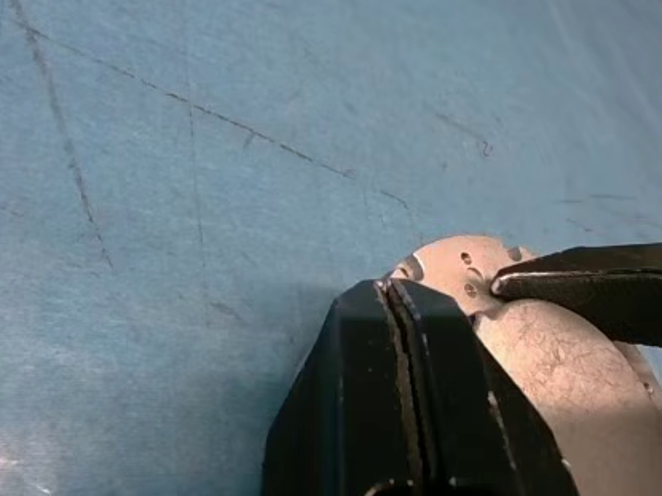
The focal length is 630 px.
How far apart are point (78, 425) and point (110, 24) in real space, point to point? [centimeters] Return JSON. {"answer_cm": 10.7}
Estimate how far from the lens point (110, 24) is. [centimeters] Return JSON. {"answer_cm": 16.5}
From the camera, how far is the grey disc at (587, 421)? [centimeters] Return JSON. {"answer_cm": 11.7}
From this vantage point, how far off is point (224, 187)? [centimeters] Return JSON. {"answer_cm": 16.0}
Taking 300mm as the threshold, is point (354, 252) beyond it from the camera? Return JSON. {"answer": false}
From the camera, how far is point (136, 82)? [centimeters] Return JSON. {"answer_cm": 16.1}
